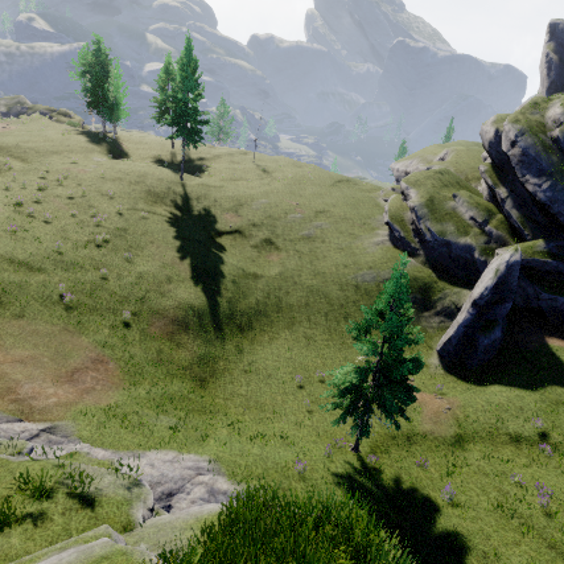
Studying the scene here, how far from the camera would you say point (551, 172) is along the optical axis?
2919 centimetres

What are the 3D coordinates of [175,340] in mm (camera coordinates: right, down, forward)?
(-6881, 3639, 29134)

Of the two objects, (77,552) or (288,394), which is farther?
(288,394)

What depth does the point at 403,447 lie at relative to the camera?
2316 centimetres

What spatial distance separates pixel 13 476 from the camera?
12.4m

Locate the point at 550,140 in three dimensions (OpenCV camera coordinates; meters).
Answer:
(20.87, -11.01, 30.09)

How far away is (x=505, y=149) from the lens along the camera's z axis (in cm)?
3236

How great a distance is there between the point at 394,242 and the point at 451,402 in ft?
61.4

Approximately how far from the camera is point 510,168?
3459cm

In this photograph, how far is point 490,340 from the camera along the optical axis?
2796cm

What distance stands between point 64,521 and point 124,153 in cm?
5389

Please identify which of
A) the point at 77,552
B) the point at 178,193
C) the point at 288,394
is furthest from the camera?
the point at 178,193

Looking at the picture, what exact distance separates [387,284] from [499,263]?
15.3m

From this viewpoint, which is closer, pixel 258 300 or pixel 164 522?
pixel 164 522

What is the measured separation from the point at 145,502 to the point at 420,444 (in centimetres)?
1596

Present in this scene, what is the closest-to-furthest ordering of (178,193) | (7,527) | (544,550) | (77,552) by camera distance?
1. (77,552)
2. (7,527)
3. (544,550)
4. (178,193)

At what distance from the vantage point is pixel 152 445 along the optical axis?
18.4 m

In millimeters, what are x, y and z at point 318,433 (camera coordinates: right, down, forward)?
(2076, 7916, 23214)

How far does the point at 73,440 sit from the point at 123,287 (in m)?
14.5

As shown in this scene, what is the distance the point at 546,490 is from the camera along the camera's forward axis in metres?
18.7

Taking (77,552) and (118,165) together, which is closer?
(77,552)

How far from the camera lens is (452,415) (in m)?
24.8

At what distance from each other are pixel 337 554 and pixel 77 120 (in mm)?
75994
